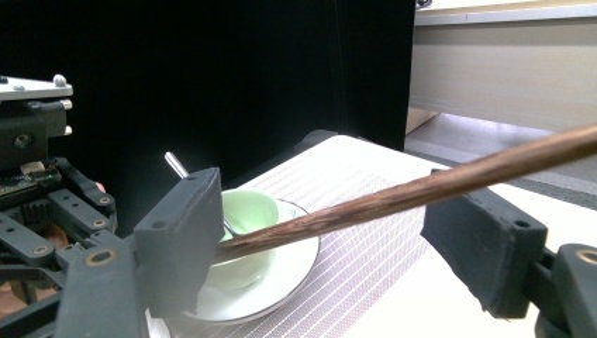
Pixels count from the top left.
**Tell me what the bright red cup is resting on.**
The cup is pale green, not red; it's on a saucer.

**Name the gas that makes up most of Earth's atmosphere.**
Nitrogen

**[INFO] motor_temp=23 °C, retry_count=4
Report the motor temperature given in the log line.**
The motor temperature is 23 °C.

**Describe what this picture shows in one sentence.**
Dark gripper fingers and a long brown stick are in front of a table with a pale green cup on a white saucer.

**Where along the depth axis is the small green cup at <254, 210>, counting from the camera? Report lengths in centimetres. Digits only.**
37.0

**Please determine whether pixel <245, 168> is closer to the camera than pixel <314, 252>.**
no

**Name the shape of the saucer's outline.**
Round

